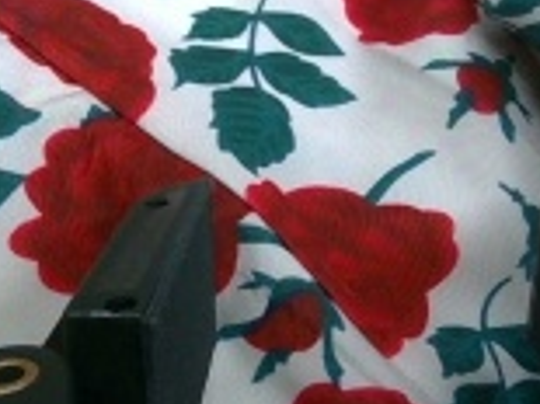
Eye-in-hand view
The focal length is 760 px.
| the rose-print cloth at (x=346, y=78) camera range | 13.6 centimetres |
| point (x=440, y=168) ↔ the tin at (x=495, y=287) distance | no tin in this image |
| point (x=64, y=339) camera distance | 6.8 centimetres |
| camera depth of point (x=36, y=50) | 12.3 centimetres |
